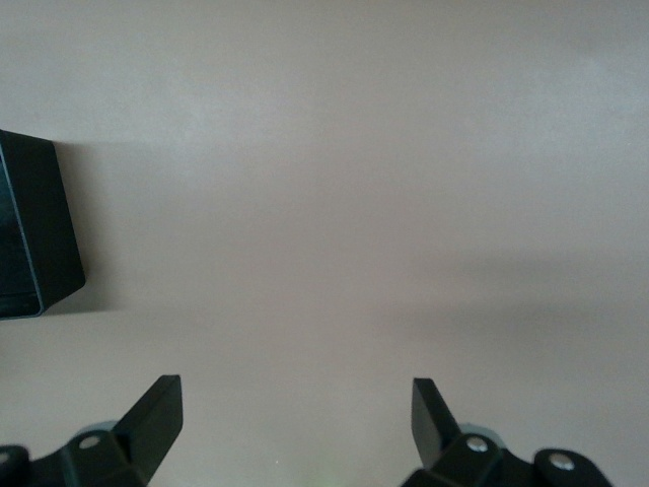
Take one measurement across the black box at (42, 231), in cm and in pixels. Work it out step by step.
Actual span ≈ 23.6 cm
Edge pixels: (42, 139), (42, 311)
Span in the image = 311 - 139 = 172 px
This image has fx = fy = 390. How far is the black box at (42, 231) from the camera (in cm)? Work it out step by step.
Distance from the camera = focal length × actual span / span in the image = 390 × 23.6 / 172 = 53.5 cm
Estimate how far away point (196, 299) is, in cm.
59.8
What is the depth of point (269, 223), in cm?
57.1
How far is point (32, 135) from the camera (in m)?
0.56
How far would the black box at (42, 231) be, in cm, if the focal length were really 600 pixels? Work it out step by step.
Distance from the camera = focal length × actual span / span in the image = 600 × 23.6 / 172 = 82.3 cm
